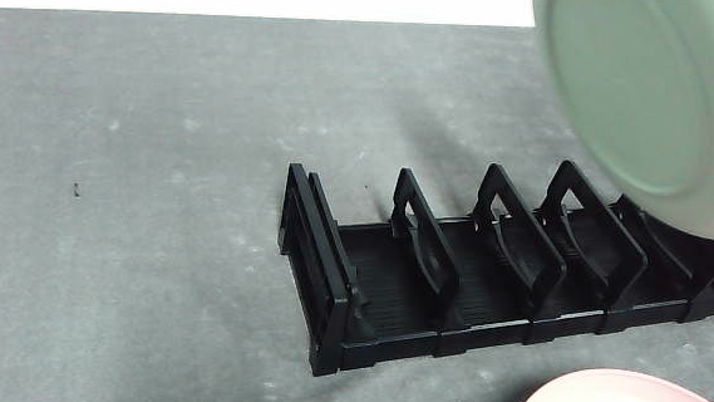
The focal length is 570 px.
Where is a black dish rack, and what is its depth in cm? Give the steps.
Location: (418, 283)
Edge pixels: (486, 173), (511, 342)
Size in pixels = sqrt((511 - 486)^2 + (342 - 173)^2) = 171 px
Physical size: about 12.6 cm
Depth = focal length * physical size / size in pixels = 570 * 12.6 / 171 = 42.0 cm
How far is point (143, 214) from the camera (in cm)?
43.3
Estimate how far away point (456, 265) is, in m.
0.34
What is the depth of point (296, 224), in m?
0.39
